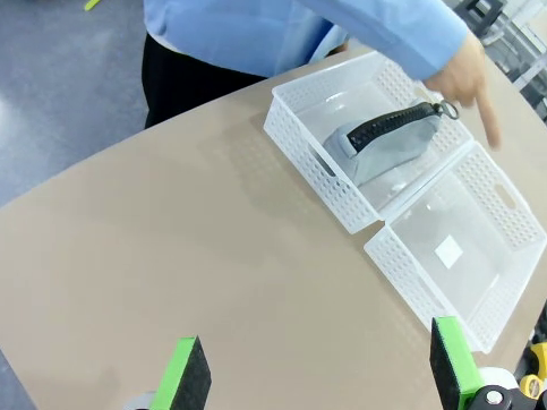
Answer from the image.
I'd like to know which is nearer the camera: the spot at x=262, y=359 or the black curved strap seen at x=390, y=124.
the spot at x=262, y=359
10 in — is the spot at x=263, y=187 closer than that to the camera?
nope
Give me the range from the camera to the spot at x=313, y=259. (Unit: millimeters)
about 502 mm
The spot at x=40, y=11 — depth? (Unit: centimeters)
about 166 cm
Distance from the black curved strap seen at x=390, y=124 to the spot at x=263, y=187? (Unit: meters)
about 0.19 m
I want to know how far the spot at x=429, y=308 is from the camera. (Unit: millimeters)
about 486 mm
